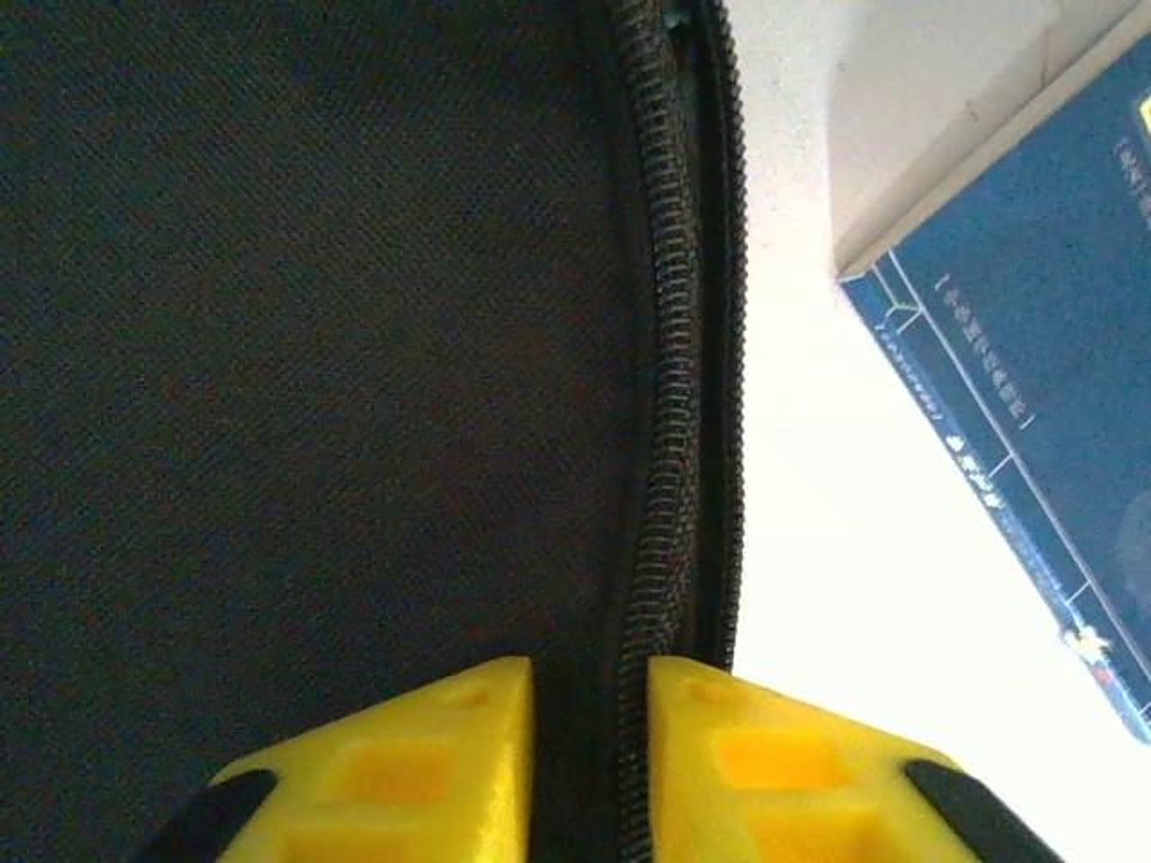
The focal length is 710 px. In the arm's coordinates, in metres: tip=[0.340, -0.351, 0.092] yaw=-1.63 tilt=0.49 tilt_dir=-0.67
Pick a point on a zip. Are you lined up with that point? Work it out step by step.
Zip: pixel (675, 360)
Going straight down, the gripper lands at: (533, 618)
Gap right in the picture ≈ 0.017 m
Gap up in the picture ≈ 0.045 m
Picture right, in the arm's axes = (cos(yaw), sin(yaw)) = (cos(-1.63), sin(-1.63)) = (-0.059, -0.998)
Picture up, in the arm's axes = (-sin(yaw), cos(yaw)) = (0.998, -0.059)
Move = gap right × picture right + gap up × picture up = 0.017 × (-0.059, -0.998) + 0.045 × (0.998, -0.059) = (0.044, -0.020) m
Goal = tip + move = (0.340, -0.351) + (0.044, -0.020) = (0.384, -0.371) m
Distance to move = √(0.044² + (-0.020)²) = 0.048 m
Lined up (within 0.02 m)? 0.048 ≥ 0.02, so no
